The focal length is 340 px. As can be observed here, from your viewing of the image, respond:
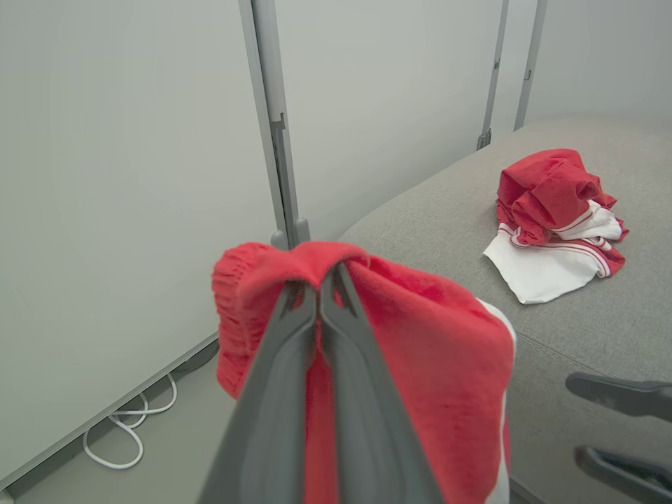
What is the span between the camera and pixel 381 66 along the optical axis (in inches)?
34.31

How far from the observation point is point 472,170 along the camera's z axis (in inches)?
28.86

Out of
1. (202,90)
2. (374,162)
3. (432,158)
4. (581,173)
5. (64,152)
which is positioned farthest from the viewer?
(432,158)

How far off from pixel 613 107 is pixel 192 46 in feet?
4.292

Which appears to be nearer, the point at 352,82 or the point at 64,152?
the point at 64,152

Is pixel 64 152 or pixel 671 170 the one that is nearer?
pixel 64 152

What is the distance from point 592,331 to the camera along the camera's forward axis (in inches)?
14.71

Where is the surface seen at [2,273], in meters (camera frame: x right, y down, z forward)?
(-0.467, 0.031, 0.447)

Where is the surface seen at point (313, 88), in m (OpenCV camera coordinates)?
(-0.050, -0.365, 0.744)

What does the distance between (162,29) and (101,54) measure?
0.331 feet

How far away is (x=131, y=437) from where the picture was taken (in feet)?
2.185

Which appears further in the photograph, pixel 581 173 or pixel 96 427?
pixel 96 427

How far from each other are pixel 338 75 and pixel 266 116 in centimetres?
22.0

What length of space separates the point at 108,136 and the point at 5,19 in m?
0.173

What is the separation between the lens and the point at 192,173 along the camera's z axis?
609 mm

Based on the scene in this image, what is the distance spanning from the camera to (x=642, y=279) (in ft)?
1.357

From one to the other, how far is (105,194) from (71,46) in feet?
0.682

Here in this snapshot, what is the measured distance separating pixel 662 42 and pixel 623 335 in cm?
112.1

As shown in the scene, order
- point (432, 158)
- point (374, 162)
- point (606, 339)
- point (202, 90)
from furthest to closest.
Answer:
point (432, 158), point (374, 162), point (202, 90), point (606, 339)

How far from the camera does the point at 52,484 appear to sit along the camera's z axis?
595 mm

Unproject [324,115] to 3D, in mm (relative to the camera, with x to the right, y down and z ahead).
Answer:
(-27, -325, 795)

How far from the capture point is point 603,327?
1.226 feet

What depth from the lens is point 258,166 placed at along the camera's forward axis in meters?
0.713
